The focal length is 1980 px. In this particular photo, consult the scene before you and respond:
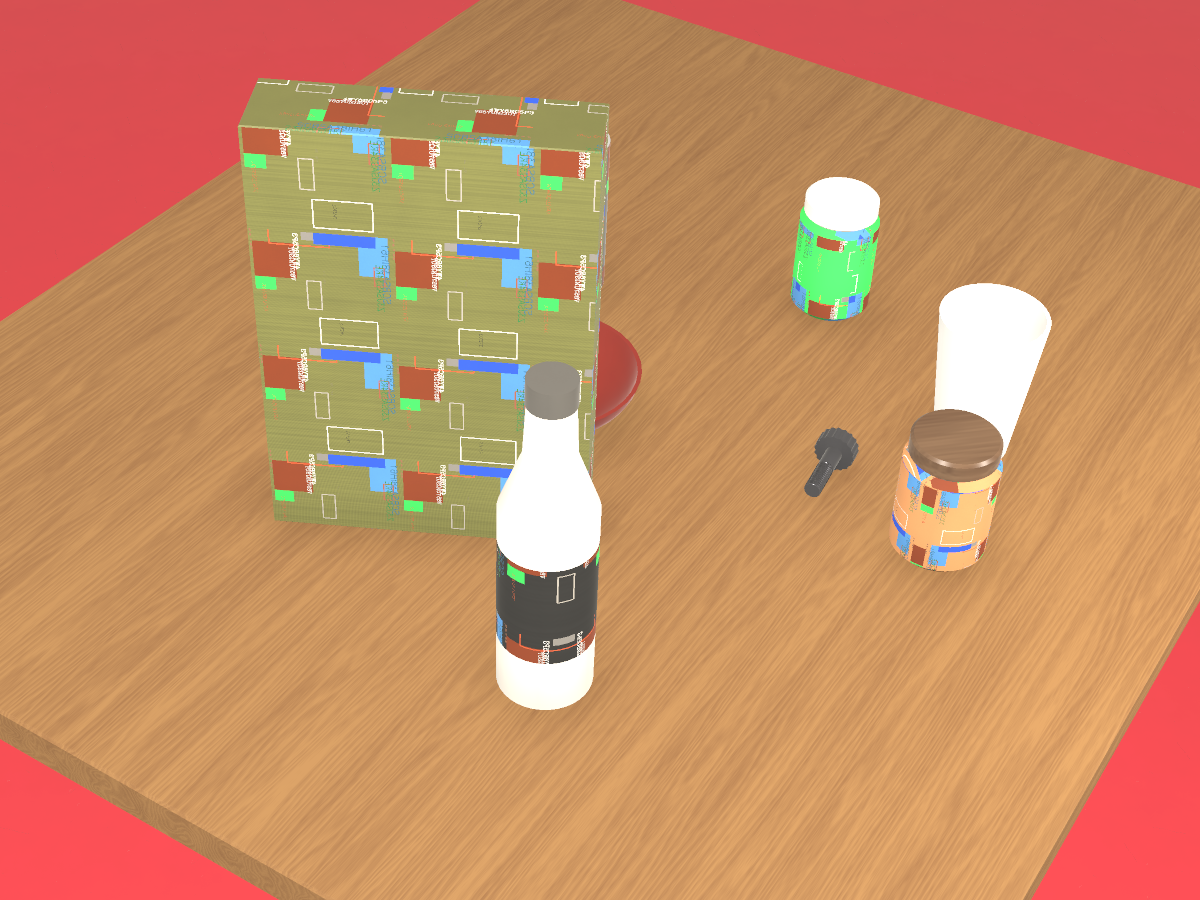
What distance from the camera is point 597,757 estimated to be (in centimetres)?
116.8

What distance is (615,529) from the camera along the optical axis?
132.1 centimetres

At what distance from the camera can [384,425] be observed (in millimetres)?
1254

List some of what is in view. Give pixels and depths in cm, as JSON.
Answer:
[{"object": "bolt", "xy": [831, 458], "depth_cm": 135.5}]

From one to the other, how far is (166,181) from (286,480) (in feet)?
6.454

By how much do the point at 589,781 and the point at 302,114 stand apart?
41.9 cm

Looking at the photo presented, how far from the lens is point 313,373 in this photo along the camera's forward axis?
123.2 cm

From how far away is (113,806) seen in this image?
7.153ft

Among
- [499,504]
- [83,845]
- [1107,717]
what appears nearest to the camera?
[499,504]

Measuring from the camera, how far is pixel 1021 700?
1216 mm

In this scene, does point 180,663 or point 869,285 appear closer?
point 180,663

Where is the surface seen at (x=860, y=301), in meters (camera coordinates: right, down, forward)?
(0.198, -0.113, 1.501)

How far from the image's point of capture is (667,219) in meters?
1.609

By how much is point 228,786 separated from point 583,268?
1.196ft

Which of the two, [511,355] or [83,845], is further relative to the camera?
[83,845]

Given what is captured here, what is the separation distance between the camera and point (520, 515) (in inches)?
43.55

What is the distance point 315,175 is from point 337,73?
7.736 feet

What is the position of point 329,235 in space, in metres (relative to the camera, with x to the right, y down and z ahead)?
(-0.159, -0.126, 1.164)
